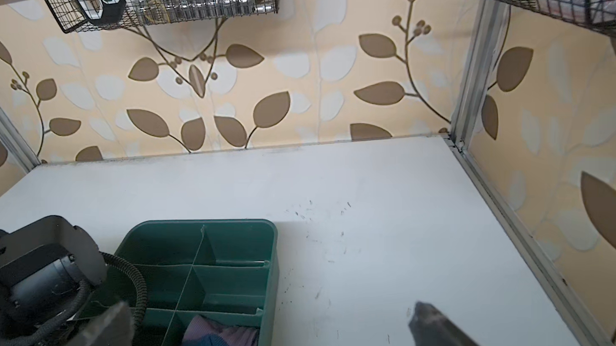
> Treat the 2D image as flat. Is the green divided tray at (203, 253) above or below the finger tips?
Above.
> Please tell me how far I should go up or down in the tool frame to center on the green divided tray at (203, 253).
22.0 cm down.
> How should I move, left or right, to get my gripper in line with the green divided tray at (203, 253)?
Left.
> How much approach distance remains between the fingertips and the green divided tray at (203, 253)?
25.8 cm.
